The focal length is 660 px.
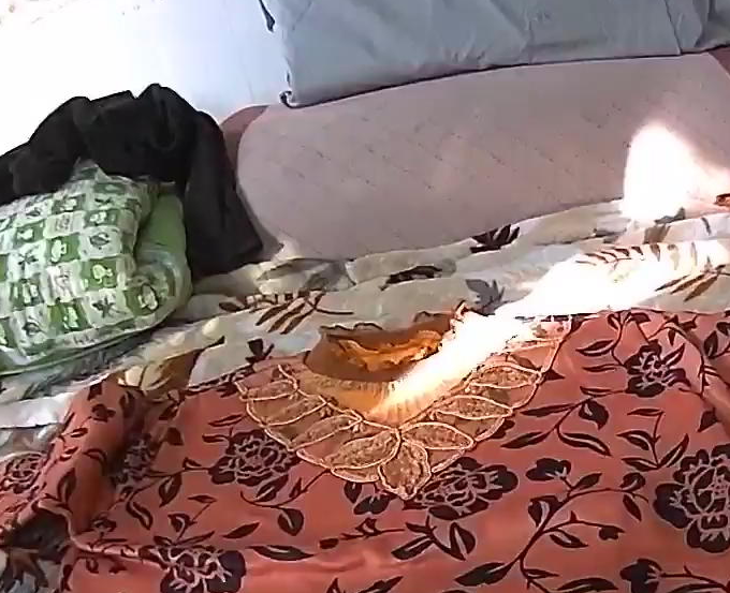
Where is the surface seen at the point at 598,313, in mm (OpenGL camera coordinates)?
(205, -11, -557)

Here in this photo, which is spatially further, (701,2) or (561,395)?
(701,2)

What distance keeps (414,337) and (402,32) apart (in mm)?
449

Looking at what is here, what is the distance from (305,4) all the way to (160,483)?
2.100 ft

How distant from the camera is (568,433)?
0.421 metres

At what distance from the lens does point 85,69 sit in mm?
1023

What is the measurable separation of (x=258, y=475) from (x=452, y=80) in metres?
0.560

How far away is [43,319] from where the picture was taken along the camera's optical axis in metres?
0.682

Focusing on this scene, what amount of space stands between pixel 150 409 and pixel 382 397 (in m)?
0.228

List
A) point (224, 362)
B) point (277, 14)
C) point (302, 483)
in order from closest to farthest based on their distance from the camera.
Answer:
point (302, 483), point (224, 362), point (277, 14)

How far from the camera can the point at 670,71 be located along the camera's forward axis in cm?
73.0

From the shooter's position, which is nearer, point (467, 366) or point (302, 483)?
point (302, 483)

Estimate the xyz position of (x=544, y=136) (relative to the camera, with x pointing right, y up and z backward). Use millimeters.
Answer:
(201, 190, -728)

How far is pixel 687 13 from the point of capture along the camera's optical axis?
751 millimetres

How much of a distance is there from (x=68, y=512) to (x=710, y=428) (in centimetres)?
44.6

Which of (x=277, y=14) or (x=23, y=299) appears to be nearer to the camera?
(x=23, y=299)

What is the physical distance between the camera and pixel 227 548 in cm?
40.8

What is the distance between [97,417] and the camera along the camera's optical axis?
52.2 centimetres

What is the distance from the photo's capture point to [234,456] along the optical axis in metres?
0.504

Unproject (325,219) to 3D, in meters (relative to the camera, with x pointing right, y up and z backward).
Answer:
(-0.047, 0.092, -0.774)

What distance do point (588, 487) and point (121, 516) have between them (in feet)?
1.106

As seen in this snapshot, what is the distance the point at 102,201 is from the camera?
2.461 feet

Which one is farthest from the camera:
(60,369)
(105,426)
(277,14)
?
(277,14)
